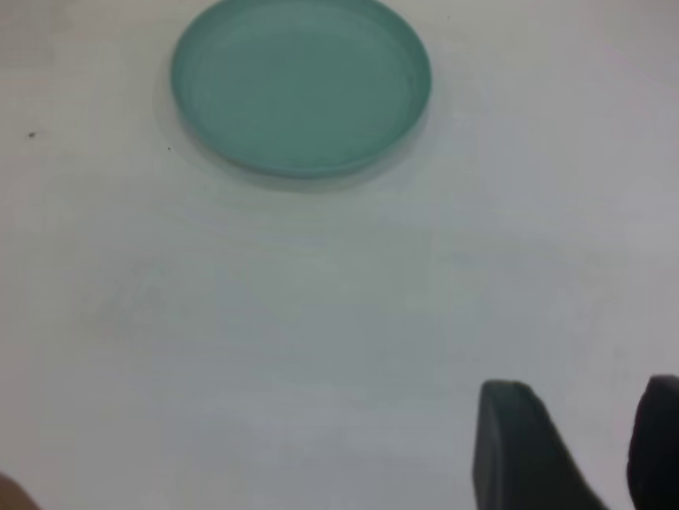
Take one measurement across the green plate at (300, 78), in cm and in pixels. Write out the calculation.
Physical size: about 20.2 cm
Edge pixels: (172, 79), (430, 79)
Size in pixels = 430 - 172 = 258 px
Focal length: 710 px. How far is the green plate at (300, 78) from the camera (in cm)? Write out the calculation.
Depth = focal length * physical size / size in pixels = 710 * 20.2 / 258 = 55.6 cm
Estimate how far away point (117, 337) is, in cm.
46.4
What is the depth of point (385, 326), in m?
0.469
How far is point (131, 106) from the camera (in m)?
0.561
